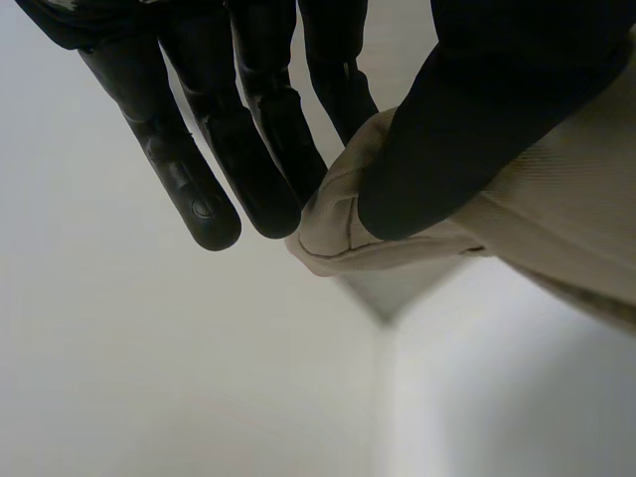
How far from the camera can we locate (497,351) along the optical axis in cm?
38.0

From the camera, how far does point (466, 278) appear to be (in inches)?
20.83

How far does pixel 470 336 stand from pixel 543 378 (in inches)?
4.33

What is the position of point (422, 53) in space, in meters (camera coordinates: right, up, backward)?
(0.138, 0.251, -0.516)

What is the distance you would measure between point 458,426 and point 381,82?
42.9cm

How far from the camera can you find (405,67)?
52.3 cm

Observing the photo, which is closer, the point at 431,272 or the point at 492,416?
the point at 492,416

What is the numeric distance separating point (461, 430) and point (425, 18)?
0.49m

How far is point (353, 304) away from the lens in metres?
0.63

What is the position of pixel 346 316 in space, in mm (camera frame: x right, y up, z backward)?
(41, -113, -591)

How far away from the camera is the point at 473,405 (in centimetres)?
34.8

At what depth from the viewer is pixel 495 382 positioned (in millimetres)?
353

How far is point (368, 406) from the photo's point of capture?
470mm

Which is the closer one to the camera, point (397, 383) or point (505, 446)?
point (505, 446)

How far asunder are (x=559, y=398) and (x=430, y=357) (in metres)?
0.17

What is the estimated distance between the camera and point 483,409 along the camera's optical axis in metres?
0.34

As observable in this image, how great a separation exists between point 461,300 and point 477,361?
11.7 centimetres

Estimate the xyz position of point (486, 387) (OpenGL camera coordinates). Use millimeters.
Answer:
(154, -134, -356)

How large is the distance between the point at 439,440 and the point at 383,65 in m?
0.46

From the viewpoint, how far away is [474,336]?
16.64 inches
